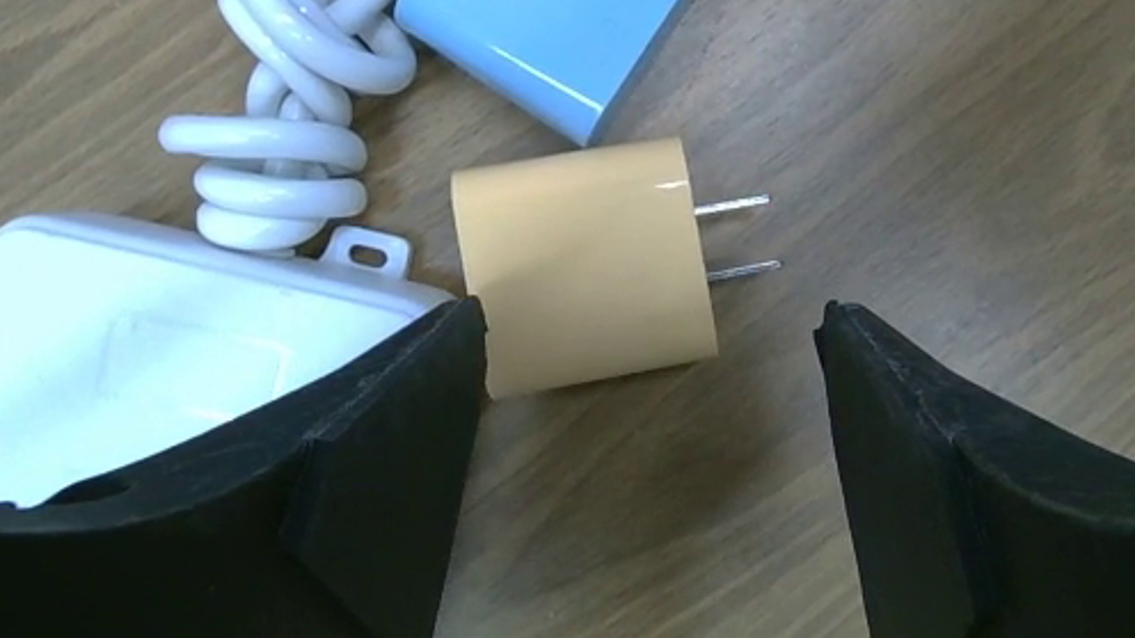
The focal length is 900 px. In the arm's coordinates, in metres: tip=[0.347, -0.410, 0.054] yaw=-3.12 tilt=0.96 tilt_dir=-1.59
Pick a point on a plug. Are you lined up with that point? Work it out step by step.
Plug: pixel (586, 275)
Spot straight below the gripper: (652, 316)
Gap right in the picture: about -0.011 m
Gap up in the picture: about 0.007 m
Picture right, in the arm's axes = (cos(yaw), sin(yaw)) = (cos(-3.12), sin(-3.12)) = (-1.000, -0.022)
Picture up, in the arm's axes = (-sin(yaw), cos(yaw)) = (0.022, -1.000)
Move = gap right * picture right + gap up * picture up = -0.011 * (-1.000, -0.022) + 0.007 * (0.022, -1.000) = (0.011, -0.007) m
Goal = tip + move = (0.347, -0.410) + (0.011, -0.007) = (0.358, -0.417) m
Distance to move = sqrt(0.011^2 + (-0.007)^2) = 0.013 m
Lined up (within 0.02 m)? 0.013 < 0.02, so yes
